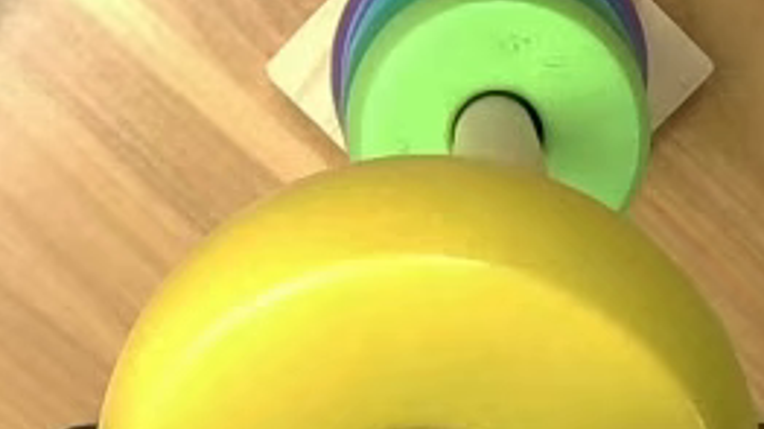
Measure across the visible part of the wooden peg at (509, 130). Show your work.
Real size ~ 1.4 cm
Endpoints: (455, 120), (541, 137)
Apparent size = sqrt((541 - 455)**2 + (137 - 120)**2) = 88 px
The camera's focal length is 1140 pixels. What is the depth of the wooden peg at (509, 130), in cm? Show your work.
Depth = focal length * real size / apparent size = 1140 * 1.4 / 88 = 18.1 cm
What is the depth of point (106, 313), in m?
0.33
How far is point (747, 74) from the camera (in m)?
0.31
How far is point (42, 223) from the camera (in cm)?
32.2
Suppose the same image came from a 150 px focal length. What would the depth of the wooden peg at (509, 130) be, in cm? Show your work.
Depth = focal length * real size / apparent size = 150 * 1.4 / 88 = 2.4 cm
